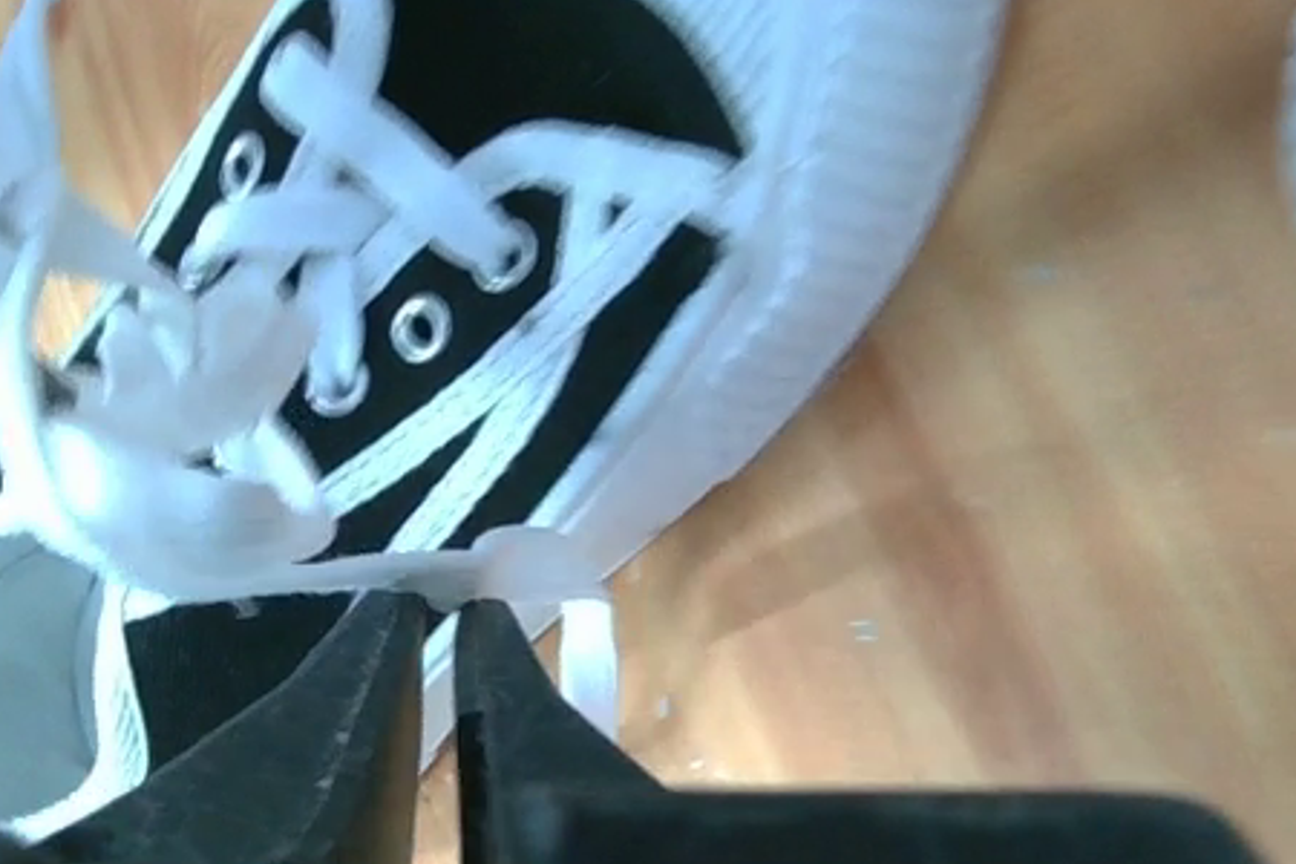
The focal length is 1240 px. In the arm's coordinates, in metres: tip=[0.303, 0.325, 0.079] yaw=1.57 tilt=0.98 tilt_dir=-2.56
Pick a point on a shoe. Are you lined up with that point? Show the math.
Shoe: pixel (537, 223)
Going straight down, the gripper lands at: (638, 558)
Gap right in the image: about -0.001 m
Gap up in the image: about 0.048 m
Image right, in the arm's axes = (cos(yaw), sin(yaw)) = (cos(1.57), sin(1.57)) = (0.001, 1.000)
Image up, in the arm's axes = (-sin(yaw), cos(yaw)) = (-1.000, 0.001)
Move = gap right * image right + gap up * image up = -0.001 * (0.001, 1.000) + 0.048 * (-1.000, 0.001) = (-0.048, -0.001) m
New position = tip + move = (0.303, 0.325) + (-0.048, -0.001) = (0.255, 0.324) m
Length of the move = sqrt((-0.048)^2 + (-0.001)^2) = 0.048 m
Lined up (within 0.02 m)? 0.048 >= 0.02, so no
